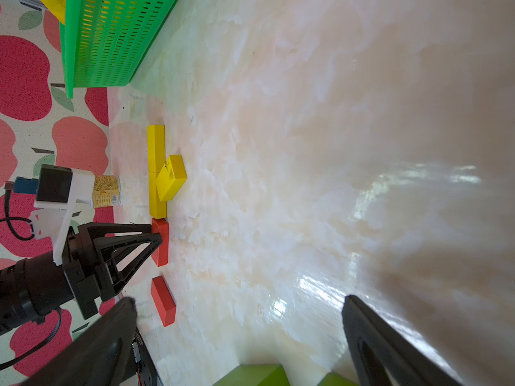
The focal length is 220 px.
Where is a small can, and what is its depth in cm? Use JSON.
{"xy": [107, 191], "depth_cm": 53.2}
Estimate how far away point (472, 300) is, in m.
0.079
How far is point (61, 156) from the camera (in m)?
0.622
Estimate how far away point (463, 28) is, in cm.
7.7
